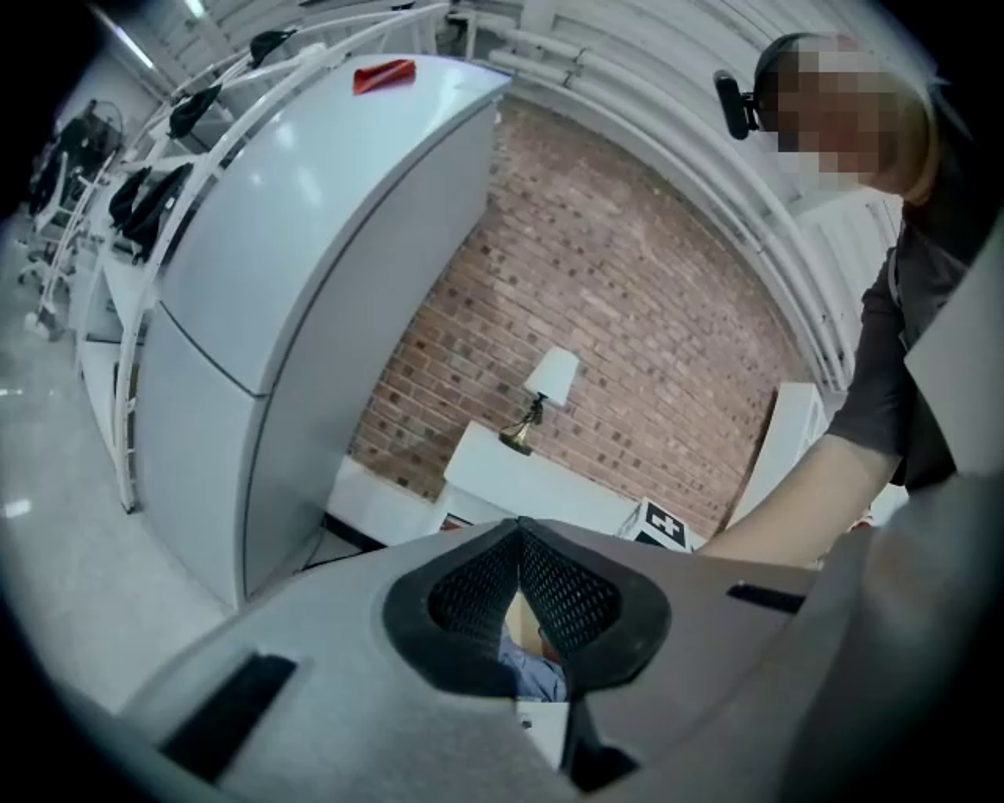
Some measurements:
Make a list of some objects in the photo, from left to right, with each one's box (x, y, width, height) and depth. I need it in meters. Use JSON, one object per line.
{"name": "white side table", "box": [427, 422, 210, 113], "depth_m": 0.400}
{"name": "table lamp", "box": [499, 347, 80, 108], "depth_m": 0.772}

